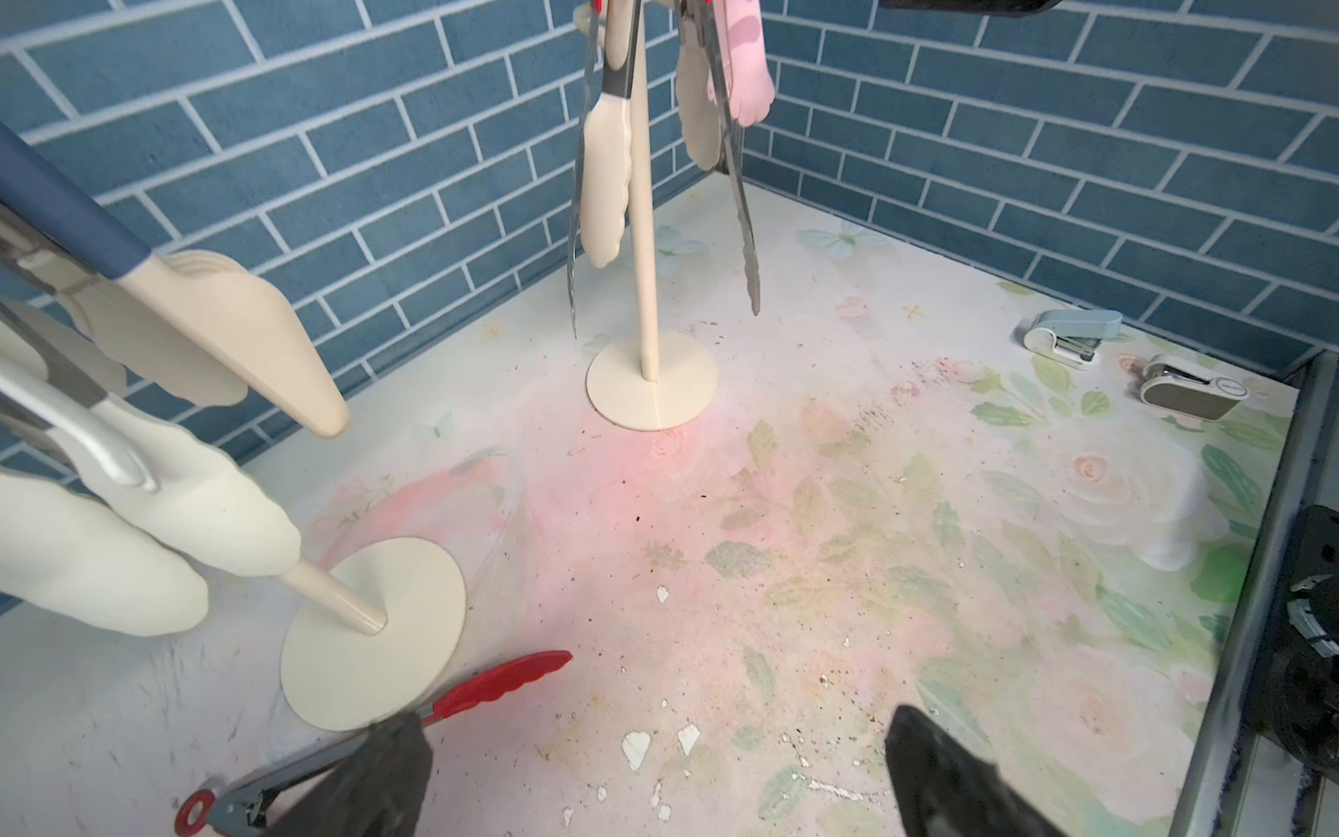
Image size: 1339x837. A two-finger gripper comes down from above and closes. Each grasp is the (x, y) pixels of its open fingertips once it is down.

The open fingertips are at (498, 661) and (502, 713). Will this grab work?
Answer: Yes

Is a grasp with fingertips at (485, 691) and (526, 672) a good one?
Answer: No

